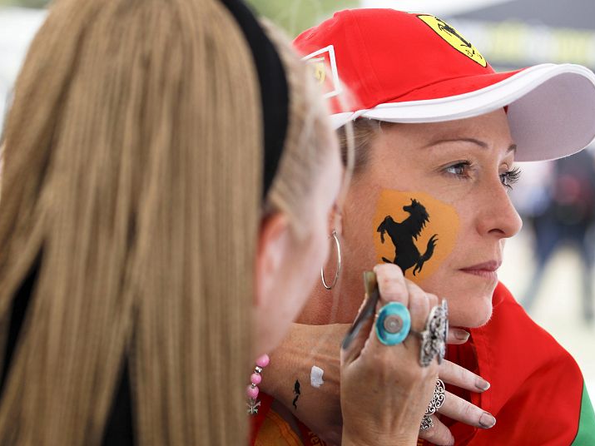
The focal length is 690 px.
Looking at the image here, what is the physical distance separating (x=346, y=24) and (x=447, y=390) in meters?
0.82

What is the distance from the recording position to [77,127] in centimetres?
72

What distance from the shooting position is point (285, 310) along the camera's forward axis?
2.86 ft

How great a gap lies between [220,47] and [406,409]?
2.51 feet

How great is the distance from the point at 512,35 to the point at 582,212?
3.79m

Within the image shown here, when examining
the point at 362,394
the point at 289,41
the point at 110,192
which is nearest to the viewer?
the point at 110,192

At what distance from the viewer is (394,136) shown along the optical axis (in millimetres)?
1413

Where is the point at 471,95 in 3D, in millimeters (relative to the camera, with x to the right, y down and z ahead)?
(339, -249, 1341)

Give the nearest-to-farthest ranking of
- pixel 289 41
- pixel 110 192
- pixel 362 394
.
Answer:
1. pixel 110 192
2. pixel 289 41
3. pixel 362 394

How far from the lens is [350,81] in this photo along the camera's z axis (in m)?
1.45

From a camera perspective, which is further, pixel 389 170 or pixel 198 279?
pixel 389 170

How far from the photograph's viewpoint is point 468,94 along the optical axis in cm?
134

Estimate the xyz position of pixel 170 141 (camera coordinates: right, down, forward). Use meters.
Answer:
(-0.13, -0.08, 0.72)

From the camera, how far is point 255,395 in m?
1.40

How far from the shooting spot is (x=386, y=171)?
141 cm

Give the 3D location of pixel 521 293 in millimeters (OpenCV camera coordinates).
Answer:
(2589, 813, 7951)

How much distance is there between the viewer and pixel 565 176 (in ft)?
25.4

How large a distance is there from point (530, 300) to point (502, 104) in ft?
20.6

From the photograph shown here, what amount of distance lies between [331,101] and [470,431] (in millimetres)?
740

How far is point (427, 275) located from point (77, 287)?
84 cm

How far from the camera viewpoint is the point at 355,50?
1464mm

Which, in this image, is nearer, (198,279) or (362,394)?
(198,279)

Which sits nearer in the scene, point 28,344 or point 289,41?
point 28,344
